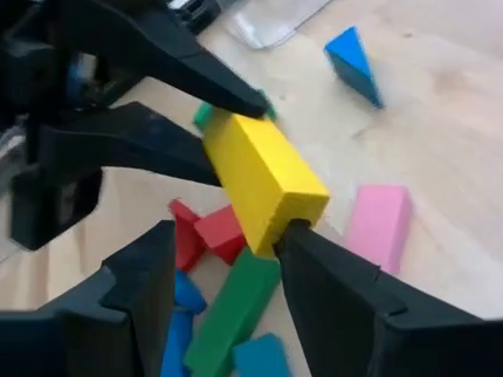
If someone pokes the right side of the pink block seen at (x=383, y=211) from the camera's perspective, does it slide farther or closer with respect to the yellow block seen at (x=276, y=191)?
closer
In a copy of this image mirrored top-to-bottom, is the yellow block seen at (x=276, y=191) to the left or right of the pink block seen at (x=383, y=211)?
left
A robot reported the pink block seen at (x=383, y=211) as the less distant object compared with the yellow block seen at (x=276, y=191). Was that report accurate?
no
